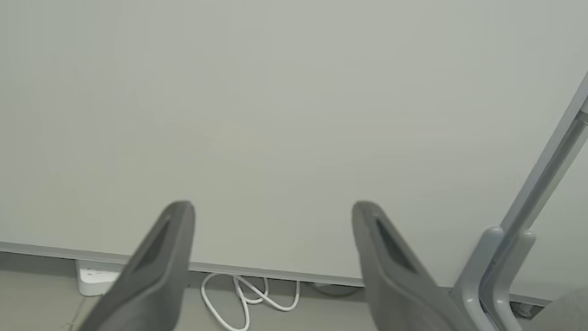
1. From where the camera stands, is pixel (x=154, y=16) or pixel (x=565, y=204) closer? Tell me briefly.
Pixel (x=154, y=16) is the nearer one.
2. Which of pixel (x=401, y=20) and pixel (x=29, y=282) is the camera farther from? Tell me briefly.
The farther one is pixel (x=29, y=282).
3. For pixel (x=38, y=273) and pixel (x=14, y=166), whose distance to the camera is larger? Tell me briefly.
I think pixel (x=38, y=273).
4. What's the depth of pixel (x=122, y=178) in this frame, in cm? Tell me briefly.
It's 66.5 cm away.
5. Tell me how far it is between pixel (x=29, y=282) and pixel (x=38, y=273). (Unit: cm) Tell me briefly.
They're about 2.8 cm apart.
